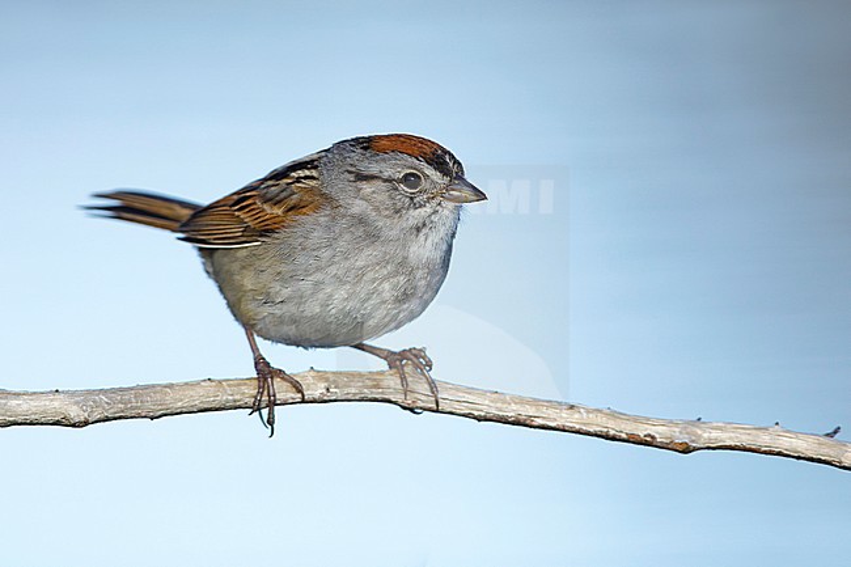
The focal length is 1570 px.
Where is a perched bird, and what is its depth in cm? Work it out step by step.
Pixel: (326, 248)
Opposite edges: (90, 208), (483, 197)
Size in the image = √((483 − 90)² + (208 − 197)²) = 393 px
Real size ≈ 12.0 cm
Depth = focal length × real size ÷ size in the image = 1570 × 12.0 ÷ 393 = 47.9 cm
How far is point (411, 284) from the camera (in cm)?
47.6
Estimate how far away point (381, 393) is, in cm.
47.7
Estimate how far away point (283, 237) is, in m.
0.490
